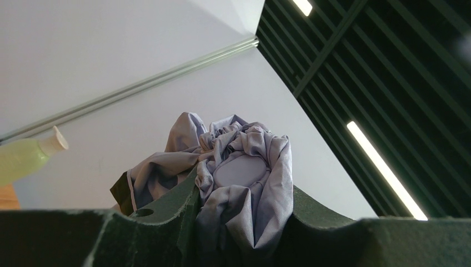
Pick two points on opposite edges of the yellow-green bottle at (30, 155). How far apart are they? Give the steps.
True span: about 7.9 cm
Edges: (24, 139), (36, 170)
Span in pixels = sqrt((36 - 24)^2 + (170 - 139)^2) = 33 px
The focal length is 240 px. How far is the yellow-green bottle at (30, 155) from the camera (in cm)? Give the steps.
Distance from the camera = focal length * true span / span in pixels = 240 * 7.9 / 33 = 57.5 cm
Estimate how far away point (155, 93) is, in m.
0.871
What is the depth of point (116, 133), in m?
0.802
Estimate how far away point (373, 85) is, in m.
1.914
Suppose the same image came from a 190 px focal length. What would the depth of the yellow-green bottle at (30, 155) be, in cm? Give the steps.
Distance from the camera = focal length * true span / span in pixels = 190 * 7.9 / 33 = 45.5 cm
